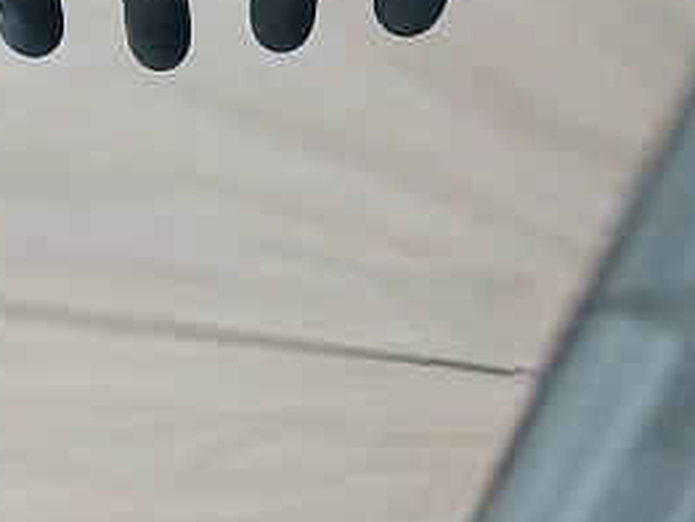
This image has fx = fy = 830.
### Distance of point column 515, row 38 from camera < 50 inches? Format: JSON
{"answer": true}

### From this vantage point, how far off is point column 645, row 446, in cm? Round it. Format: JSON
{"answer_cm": 71}

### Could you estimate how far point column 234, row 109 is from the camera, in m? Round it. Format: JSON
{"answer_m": 0.38}

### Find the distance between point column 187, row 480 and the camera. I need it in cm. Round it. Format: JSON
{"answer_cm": 45}

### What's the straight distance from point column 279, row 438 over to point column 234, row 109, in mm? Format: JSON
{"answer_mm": 215}

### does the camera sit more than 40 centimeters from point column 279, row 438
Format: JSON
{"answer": true}

